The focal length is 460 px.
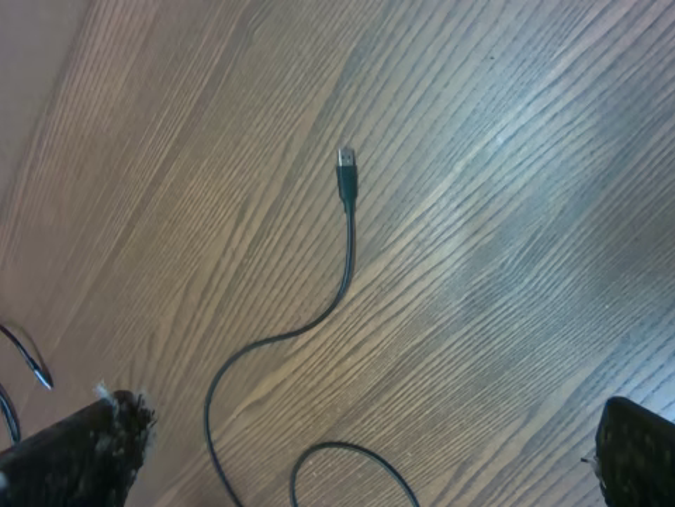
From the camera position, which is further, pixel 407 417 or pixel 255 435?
pixel 255 435

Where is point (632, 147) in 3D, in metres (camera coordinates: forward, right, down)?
(0.273, 0.188, -0.068)

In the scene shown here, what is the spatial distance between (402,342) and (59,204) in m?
0.409

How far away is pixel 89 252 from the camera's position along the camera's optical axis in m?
0.514

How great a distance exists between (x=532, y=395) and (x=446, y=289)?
3.89 inches

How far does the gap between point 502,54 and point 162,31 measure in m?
0.307

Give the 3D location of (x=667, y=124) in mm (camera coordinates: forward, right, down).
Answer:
(263, 204, -80)

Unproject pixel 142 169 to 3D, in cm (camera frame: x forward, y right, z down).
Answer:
(46.3, -18.9, -8.2)

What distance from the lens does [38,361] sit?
58.2 centimetres

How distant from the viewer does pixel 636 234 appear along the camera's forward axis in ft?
0.914

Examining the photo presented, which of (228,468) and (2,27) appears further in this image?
(2,27)

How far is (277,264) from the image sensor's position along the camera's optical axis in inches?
15.99

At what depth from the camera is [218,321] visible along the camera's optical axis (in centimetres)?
44.6

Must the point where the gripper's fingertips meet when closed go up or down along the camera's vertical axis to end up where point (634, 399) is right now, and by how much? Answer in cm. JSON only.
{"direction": "down", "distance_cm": 6.5}

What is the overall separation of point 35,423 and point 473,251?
0.589 meters

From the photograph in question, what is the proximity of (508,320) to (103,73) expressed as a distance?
1.457 ft

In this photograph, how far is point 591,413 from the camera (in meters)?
0.306

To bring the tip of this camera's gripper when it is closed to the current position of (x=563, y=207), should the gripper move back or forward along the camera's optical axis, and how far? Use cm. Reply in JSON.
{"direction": "forward", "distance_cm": 20.2}

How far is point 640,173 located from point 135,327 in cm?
47.9

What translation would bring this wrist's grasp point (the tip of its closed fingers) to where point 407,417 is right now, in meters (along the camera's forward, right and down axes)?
(0.276, 0.049, 0.100)

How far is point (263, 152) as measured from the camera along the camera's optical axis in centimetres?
39.7

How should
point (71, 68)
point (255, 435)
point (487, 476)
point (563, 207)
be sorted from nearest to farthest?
point (563, 207)
point (487, 476)
point (255, 435)
point (71, 68)

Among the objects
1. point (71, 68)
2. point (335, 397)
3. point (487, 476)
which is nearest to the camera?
point (487, 476)

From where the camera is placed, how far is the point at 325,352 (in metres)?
0.397

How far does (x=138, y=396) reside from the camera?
20.13 inches

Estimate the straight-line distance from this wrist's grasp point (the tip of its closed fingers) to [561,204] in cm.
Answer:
25.7

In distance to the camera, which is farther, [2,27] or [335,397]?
[2,27]
